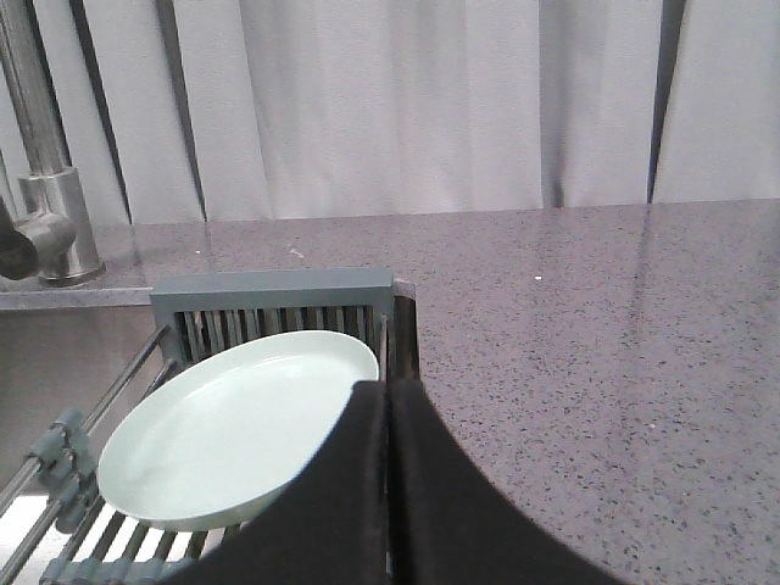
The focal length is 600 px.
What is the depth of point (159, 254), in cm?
59.7
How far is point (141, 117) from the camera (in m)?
0.63
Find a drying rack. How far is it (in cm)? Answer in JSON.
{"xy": [207, 313], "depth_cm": 49.9}
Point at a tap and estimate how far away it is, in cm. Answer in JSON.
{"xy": [50, 243], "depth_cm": 48.8}
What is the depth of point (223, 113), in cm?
61.7
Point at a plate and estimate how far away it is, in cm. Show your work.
Pixel: (204, 453)
Endpoints: (138, 519), (326, 331)
Size in pixels = sqrt((326 - 138)^2 + (519 - 331)^2) = 266 px
True size: about 17.8 cm
Depth = focal length * true size / size in pixels = 600 * 17.8 / 266 = 40.2 cm
